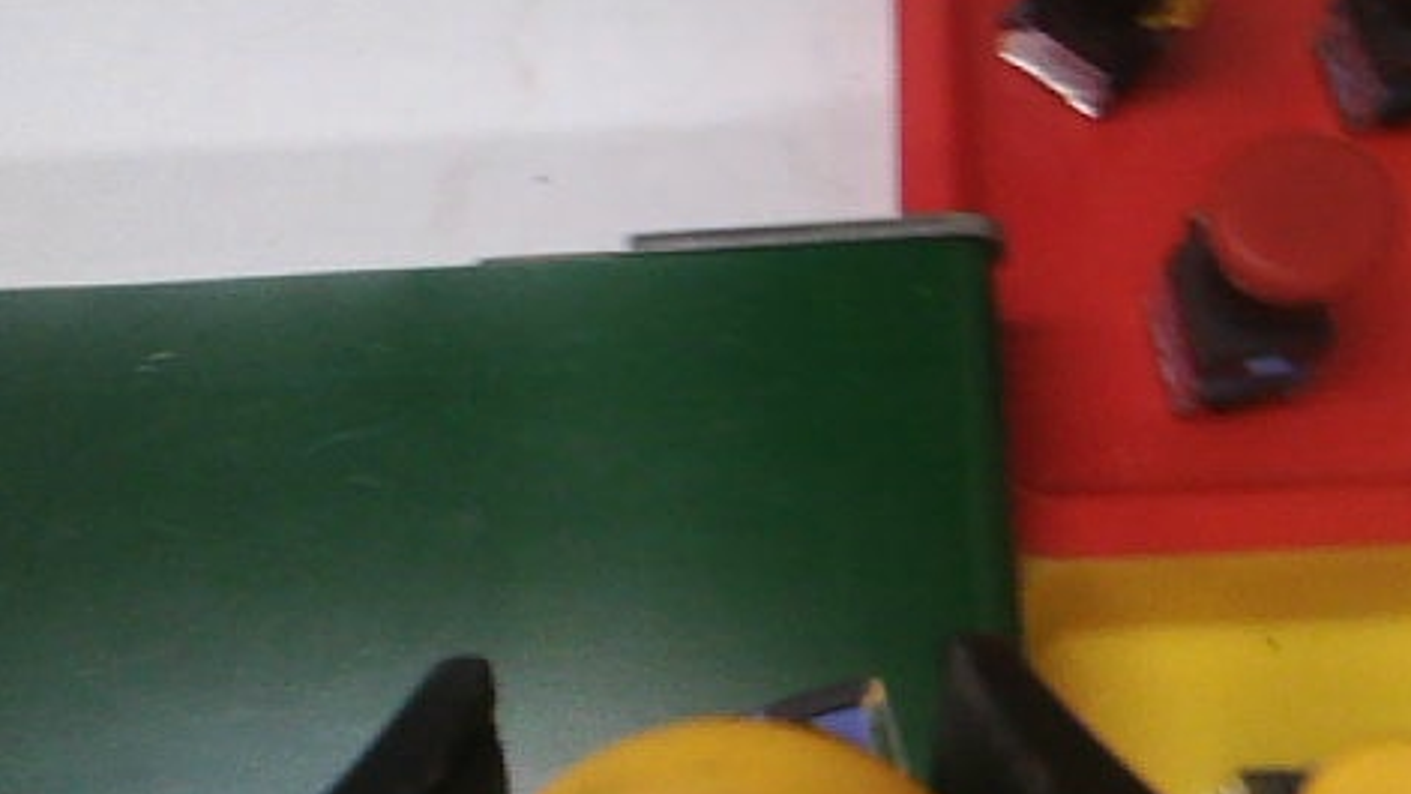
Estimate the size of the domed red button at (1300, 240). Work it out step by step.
Real size ≈ 3.5 cm
Edges: (1300, 136), (1300, 304)
Apparent size = 304 − 136 = 168 px
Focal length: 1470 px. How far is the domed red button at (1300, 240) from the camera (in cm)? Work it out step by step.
Distance = focal length × real size ÷ apparent size = 1470 × 3.5 ÷ 168 = 30.6 cm
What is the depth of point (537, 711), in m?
0.281
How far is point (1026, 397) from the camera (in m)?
0.363
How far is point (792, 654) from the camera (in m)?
0.281
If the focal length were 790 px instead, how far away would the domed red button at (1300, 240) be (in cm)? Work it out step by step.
Distance = focal length × real size ÷ apparent size = 790 × 3.5 ÷ 168 = 16.5 cm
